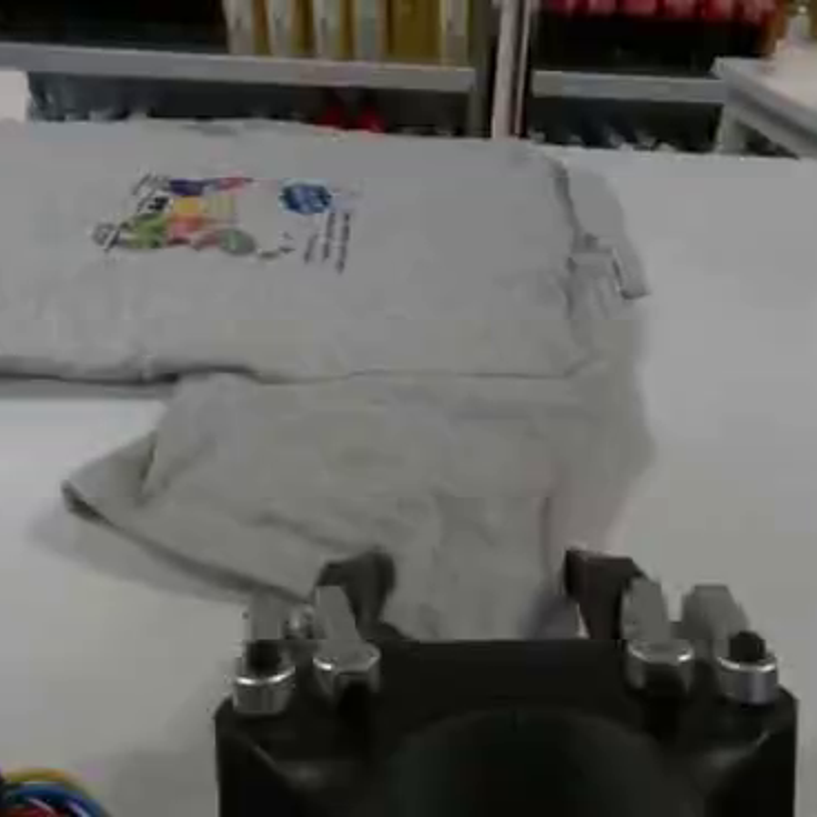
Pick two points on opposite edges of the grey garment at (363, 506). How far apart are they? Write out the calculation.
Physical size ≈ 15.5 cm
Edges: (97, 513), (583, 501)
Size in the image = sqrt((583 - 97)^2 + (513 - 501)^2) = 486 px
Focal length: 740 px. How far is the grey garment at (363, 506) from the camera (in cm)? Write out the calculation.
Depth = focal length * physical size / size in the image = 740 * 15.5 / 486 = 23.6 cm
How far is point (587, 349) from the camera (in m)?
0.333
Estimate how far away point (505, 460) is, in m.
0.262
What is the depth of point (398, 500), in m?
0.239
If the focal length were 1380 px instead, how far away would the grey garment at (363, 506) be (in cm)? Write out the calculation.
Depth = focal length * physical size / size in the image = 1380 * 15.5 / 486 = 44.0 cm
